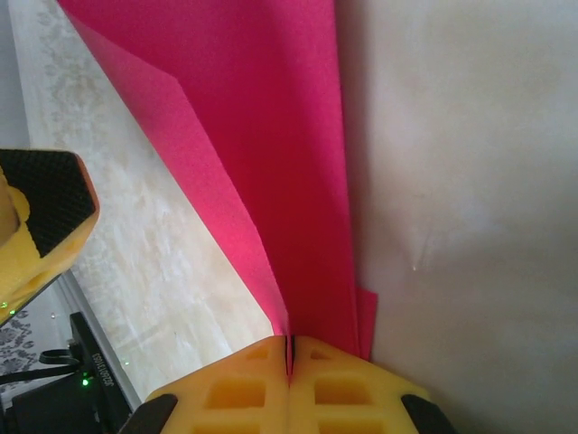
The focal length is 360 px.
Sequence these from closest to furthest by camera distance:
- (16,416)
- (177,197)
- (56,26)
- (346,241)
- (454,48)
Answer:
(454,48) < (346,241) < (177,197) < (56,26) < (16,416)

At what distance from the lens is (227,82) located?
0.254ft

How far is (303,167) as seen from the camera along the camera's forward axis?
0.076 meters

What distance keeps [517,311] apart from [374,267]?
0.027 m

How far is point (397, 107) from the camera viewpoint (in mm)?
64

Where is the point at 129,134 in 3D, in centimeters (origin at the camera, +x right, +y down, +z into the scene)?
(-7.6, -4.1, 16.9)

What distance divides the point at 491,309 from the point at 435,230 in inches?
0.61

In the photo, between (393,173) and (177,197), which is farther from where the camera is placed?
(177,197)

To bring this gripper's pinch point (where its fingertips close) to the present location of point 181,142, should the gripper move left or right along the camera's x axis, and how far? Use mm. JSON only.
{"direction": "left", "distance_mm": 28}

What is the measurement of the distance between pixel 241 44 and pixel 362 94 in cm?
2.8

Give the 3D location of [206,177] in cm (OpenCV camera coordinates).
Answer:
(-2.1, -1.1, 9.1)

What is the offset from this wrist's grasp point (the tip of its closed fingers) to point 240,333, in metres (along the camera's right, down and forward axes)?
(-0.017, 0.003, 0.028)

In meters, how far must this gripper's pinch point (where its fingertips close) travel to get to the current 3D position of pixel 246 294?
0.028

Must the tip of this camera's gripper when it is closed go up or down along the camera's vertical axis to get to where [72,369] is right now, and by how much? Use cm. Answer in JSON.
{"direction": "down", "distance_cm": 10.2}

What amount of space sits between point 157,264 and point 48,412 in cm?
20.9

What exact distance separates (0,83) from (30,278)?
49.3cm

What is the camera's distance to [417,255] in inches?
2.61

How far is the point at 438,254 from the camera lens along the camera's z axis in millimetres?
63

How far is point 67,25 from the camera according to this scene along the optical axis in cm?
22.0

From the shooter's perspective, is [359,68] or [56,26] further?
[56,26]

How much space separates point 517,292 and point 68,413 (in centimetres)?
34.1

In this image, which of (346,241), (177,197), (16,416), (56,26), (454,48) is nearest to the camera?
(454,48)

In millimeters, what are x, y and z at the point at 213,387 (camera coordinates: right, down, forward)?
(-15, 32, 68)

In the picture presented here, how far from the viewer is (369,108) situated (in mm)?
68

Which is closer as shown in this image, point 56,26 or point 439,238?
point 439,238

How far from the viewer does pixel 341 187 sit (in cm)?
7.4

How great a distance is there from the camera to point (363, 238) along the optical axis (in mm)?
75
